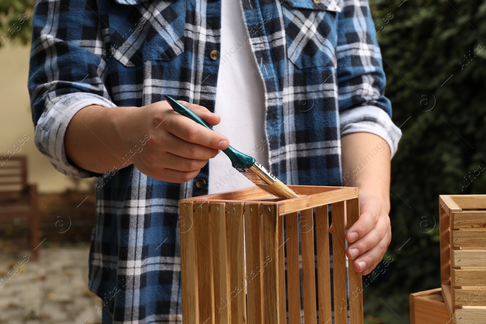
Query: Does the crate slat near (316,199) have a width larger than 4 centimeters? (yes/no)
Result: No
Query: How long is the teal brush handle near (229,152) please (cm)?
Result: 13.6 centimeters
Query: Checking: how far is the paintbrush near (242,161) from my camera right now (cm)?
Result: 80.6 centimeters
Query: The paintbrush near (242,161) — real length (cm)?
Result: 20.1 centimeters
